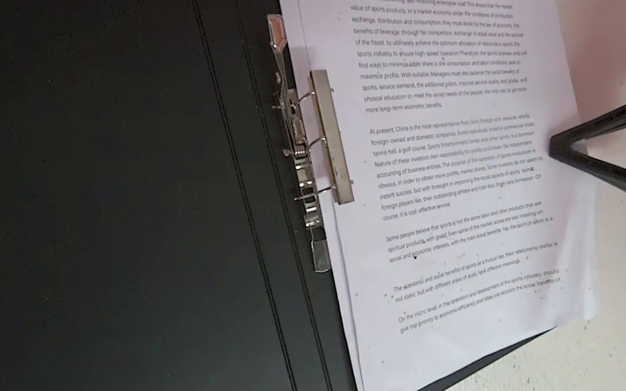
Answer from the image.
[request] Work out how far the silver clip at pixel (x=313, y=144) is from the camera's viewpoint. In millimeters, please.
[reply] 271 millimeters
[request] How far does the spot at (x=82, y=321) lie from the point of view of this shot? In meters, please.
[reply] 0.234 meters
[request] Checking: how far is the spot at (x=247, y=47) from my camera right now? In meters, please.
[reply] 0.265 meters
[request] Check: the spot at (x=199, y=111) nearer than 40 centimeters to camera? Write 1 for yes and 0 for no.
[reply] 1
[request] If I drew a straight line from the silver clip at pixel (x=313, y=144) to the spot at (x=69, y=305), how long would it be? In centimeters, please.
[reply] 14.1 centimeters
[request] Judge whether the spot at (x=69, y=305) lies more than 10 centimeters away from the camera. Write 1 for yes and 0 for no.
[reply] 1
